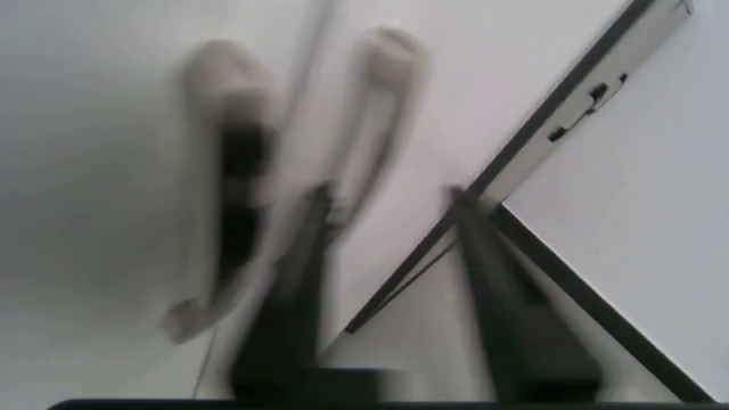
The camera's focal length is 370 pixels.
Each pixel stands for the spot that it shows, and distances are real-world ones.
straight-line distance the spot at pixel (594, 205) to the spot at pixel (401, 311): 50.0cm
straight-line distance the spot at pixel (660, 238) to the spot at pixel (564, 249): 19.3cm
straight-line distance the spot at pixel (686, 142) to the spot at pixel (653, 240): 21.5cm
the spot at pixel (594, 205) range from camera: 83.6cm
